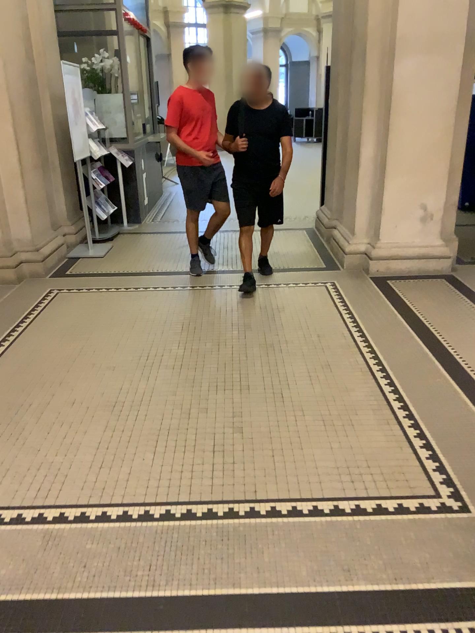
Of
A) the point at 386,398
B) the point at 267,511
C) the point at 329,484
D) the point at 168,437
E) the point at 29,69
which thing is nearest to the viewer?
the point at 267,511

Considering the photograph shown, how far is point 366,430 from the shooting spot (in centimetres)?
245

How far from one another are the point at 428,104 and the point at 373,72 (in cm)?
51

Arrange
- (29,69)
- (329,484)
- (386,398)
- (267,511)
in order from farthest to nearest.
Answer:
1. (29,69)
2. (386,398)
3. (329,484)
4. (267,511)

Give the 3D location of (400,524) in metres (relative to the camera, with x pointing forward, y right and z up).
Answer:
(1.89, 0.59, -0.77)

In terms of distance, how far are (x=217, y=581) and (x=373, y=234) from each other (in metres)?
3.57

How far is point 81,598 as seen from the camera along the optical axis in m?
1.65

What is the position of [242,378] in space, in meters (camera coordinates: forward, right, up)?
(2.94, 0.03, -0.39)

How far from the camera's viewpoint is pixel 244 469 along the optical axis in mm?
2207

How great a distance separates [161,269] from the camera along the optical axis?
16.0ft

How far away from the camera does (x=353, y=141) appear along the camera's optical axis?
4.66 m

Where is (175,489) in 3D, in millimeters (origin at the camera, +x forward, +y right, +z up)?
(2098, -243, -719)

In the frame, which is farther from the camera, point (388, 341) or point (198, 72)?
point (198, 72)

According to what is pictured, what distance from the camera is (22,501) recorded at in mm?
2055

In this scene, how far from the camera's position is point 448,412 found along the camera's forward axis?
256 centimetres

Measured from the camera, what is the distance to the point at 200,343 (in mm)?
3365

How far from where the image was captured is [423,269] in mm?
4543

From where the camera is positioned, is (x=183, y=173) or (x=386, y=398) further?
(x=183, y=173)

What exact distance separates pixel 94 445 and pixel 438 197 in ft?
11.5

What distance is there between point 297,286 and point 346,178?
1.30m

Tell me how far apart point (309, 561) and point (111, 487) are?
2.75ft

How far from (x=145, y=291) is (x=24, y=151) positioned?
1.65 metres
